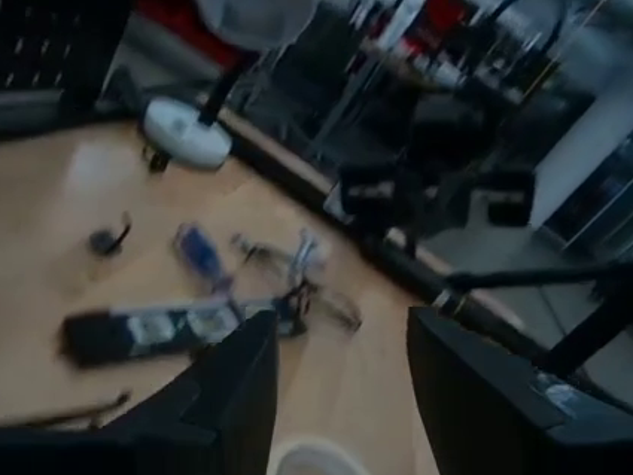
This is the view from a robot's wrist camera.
the point at x=35, y=121 camera range: 18.7 inches
the point at x=626, y=423 camera range: 2.4 inches
the point at x=425, y=350 camera range: 3.7 inches
the wrenches at pixel x=297, y=259 camera range: 23.6 inches
the point at x=100, y=378 camera range: 12.0 inches
the point at x=574, y=383 camera range: 30.3 inches
distance from camera to the point at x=614, y=52: 190.4 inches
